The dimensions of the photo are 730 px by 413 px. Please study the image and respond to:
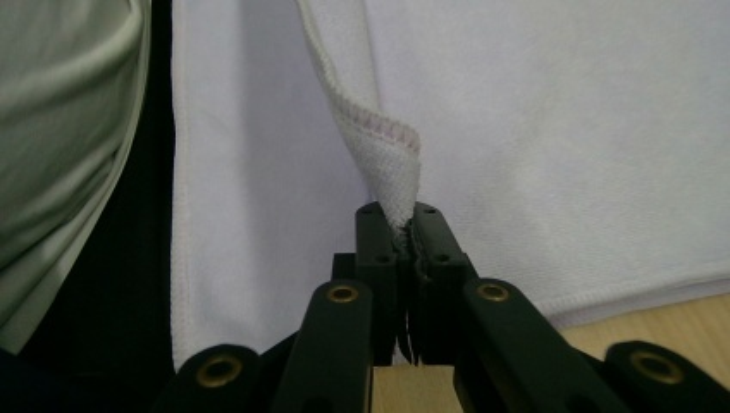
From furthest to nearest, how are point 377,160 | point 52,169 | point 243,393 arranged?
point 52,169 > point 377,160 > point 243,393

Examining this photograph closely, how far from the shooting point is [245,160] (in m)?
0.214

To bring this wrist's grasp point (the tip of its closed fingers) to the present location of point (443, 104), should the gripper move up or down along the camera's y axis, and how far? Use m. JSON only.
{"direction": "up", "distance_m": 0.064}

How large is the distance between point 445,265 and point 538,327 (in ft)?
0.071

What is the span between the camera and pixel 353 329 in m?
0.064

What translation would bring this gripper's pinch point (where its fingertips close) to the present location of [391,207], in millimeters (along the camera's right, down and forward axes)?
(0, -6, 10)

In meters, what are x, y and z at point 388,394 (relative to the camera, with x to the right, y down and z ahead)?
(0.009, 0.074, 0.146)

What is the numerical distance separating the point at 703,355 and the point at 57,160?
33.2 cm

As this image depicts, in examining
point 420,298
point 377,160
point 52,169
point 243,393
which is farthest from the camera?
point 52,169

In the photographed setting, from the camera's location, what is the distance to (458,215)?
189mm

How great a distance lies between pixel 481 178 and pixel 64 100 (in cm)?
22.1

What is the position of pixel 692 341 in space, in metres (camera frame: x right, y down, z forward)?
(0.154, 0.064, 0.175)

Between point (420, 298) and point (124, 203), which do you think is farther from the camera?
point (124, 203)

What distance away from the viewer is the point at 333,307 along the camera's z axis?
2.74 inches

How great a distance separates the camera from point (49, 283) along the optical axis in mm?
213

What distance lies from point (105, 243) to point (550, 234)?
0.820 ft

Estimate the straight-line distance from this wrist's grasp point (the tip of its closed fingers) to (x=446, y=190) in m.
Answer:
0.090

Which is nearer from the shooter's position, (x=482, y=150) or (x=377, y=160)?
(x=377, y=160)

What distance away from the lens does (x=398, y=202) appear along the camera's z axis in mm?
122

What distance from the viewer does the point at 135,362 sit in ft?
0.686

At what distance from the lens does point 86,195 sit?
219mm

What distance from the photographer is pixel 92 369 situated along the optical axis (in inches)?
8.16

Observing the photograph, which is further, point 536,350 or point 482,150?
point 482,150

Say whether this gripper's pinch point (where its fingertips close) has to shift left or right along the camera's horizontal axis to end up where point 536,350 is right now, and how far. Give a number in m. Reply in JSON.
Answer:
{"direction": "right", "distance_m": 0.018}

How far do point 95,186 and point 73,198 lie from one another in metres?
0.014

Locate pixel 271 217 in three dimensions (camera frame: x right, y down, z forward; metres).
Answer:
(-0.050, 0.006, 0.200)

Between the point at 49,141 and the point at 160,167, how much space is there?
5.7 cm
